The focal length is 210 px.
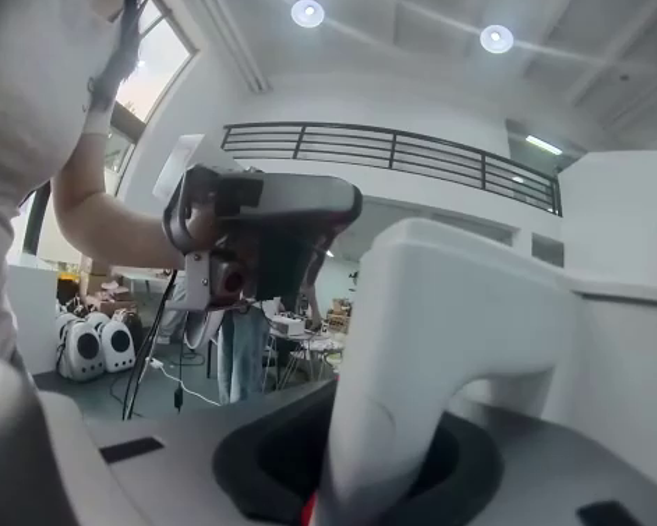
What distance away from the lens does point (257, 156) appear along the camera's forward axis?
3397 millimetres

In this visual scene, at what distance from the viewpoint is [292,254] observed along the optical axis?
0.164 meters

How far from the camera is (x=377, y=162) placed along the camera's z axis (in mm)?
3061

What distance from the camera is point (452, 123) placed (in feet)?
9.555

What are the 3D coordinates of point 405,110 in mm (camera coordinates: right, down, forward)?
(1194, -2662, 3071)

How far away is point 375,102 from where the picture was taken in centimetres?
317.4

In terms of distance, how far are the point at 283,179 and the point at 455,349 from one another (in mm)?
145

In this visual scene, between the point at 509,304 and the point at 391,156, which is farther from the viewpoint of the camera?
the point at 391,156

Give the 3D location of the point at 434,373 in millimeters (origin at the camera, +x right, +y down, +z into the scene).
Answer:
(30, 33, 52)

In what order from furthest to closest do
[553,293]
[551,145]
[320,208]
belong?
[551,145], [320,208], [553,293]

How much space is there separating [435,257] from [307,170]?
11.151 feet

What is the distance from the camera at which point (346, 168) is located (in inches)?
119.16

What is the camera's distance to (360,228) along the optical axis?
4.151 meters

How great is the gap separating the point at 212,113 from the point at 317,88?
1.871 metres

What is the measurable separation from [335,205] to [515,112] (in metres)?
5.283

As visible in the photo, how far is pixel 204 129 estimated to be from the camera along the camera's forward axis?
3.095 m

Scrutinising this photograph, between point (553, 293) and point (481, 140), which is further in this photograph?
point (481, 140)

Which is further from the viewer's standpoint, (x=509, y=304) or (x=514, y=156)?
(x=514, y=156)

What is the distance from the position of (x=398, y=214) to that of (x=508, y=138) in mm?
2688

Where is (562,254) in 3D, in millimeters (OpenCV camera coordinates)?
(4157, -257, 2374)

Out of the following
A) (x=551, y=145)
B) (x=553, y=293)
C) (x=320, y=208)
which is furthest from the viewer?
(x=551, y=145)

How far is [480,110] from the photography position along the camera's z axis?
2.830m

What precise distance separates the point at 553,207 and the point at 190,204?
4.678 metres
